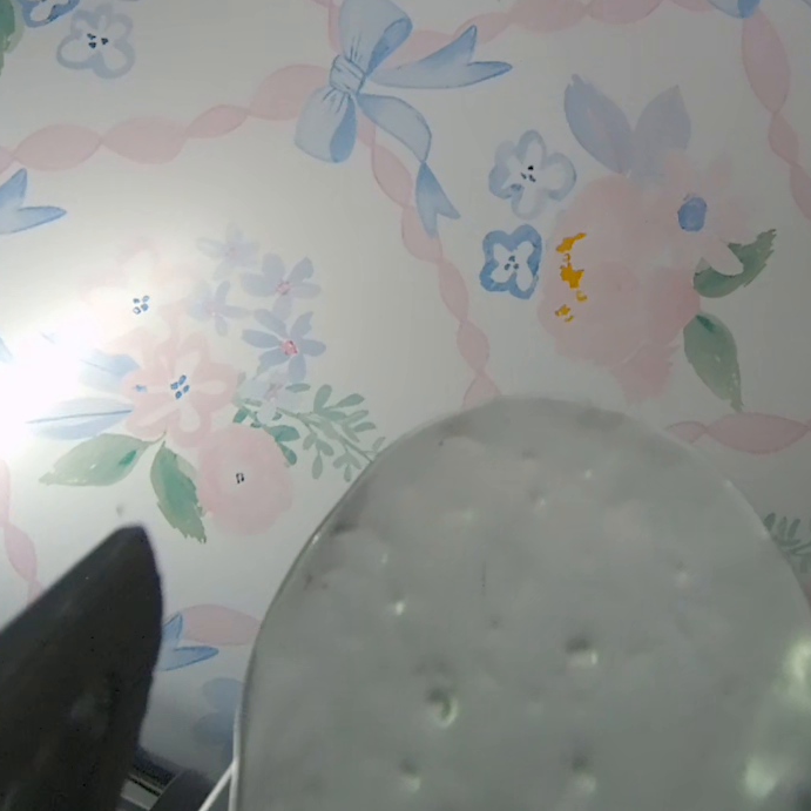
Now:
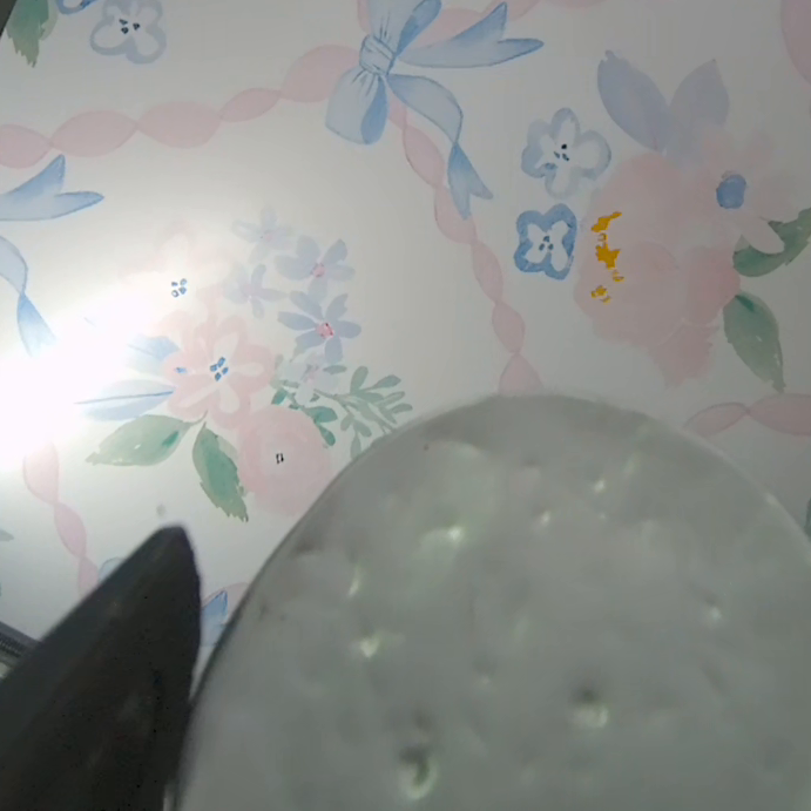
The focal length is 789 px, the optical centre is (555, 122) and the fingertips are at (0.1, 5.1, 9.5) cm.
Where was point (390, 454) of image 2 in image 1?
[408, 451]
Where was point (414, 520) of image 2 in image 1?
[432, 505]
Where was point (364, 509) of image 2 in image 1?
[389, 496]
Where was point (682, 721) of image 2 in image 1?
[657, 661]
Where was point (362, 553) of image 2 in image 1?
[389, 532]
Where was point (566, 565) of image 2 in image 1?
[561, 540]
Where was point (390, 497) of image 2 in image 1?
[410, 485]
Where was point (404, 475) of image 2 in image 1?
[421, 468]
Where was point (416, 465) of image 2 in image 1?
[431, 459]
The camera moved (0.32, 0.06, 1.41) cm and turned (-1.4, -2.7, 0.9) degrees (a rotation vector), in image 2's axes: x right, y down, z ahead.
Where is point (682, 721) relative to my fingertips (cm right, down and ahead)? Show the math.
Same point in image 1: (657, 661)
Lens distortion: small
Corrected for the turn = (657, 661) rotated by (1.4, 2.7, -0.9) degrees = (701, 635)
Shift in y = 635 − 721 = -86 px
Pixels from centre = 635 − 122 = 513 px
Depth = (focal length × move down − pixels from centre × move ahead) / shift = (789 × 0.06 − 513 × 1.41) / (-86) = (47.34 − 723.33) / (-86) = -675.99 / (-86) = 7.9 cm
Right of the camera ≈ 1.3 cm
Down from the camera ≈ 5.6 cm
Offset = (right, down, depth) − fingertips = (1.3, 5.6, 7.9) − (0.1, 5.1, 9.5) = (1.2, 0.5, -1.6) cm
Between the fingers? yes
